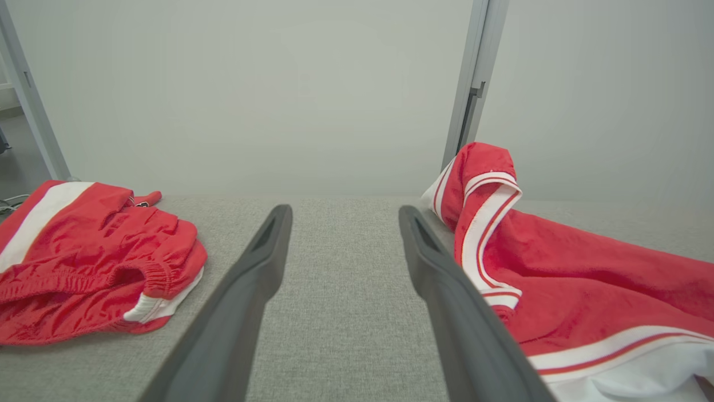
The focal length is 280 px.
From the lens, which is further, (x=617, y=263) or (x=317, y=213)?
(x=317, y=213)

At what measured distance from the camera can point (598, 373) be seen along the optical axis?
0.570 ft

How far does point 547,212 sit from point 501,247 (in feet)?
0.578

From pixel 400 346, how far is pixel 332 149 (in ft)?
1.724

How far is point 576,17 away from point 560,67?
0.310ft

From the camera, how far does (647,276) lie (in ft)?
0.702

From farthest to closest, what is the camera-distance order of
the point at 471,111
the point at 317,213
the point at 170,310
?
the point at 471,111, the point at 317,213, the point at 170,310

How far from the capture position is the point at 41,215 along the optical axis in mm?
277

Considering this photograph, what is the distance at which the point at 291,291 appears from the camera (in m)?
0.241

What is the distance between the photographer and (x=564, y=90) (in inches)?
23.74

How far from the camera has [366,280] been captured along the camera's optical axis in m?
0.255

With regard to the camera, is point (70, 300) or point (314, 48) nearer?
point (70, 300)

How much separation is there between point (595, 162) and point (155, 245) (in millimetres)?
902

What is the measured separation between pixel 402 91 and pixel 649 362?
0.558m

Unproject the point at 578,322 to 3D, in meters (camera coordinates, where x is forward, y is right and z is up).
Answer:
(0.197, 0.157, -0.086)

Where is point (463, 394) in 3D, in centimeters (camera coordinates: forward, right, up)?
(5.9, 2.2, -4.1)

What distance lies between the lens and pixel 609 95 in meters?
0.607

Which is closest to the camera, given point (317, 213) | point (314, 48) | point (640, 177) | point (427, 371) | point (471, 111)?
point (427, 371)

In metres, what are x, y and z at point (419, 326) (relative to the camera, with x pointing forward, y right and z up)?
(0.215, 0.047, -0.096)

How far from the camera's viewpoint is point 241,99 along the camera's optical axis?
61.1 cm

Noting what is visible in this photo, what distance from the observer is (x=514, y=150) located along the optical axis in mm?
669

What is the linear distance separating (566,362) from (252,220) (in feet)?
1.057

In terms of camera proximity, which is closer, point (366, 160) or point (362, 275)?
point (362, 275)
